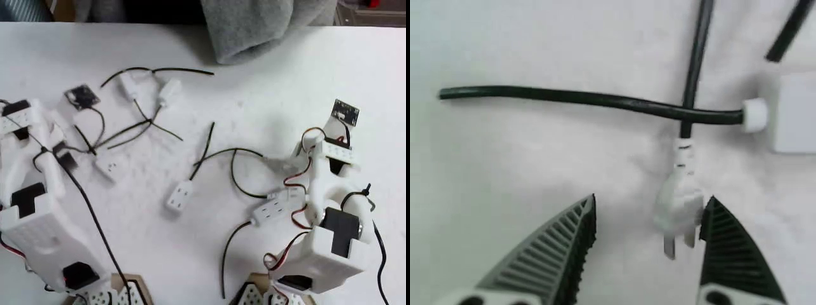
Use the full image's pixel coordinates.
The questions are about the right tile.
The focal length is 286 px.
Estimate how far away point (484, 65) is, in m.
0.143
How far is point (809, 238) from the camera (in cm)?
14.6
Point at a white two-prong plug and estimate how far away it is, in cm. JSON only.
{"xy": [679, 207], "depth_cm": 12.9}
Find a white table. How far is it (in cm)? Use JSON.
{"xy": [504, 165], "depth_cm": 15.9}
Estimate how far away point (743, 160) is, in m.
0.139
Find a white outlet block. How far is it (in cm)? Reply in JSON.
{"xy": [797, 113], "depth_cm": 10.7}
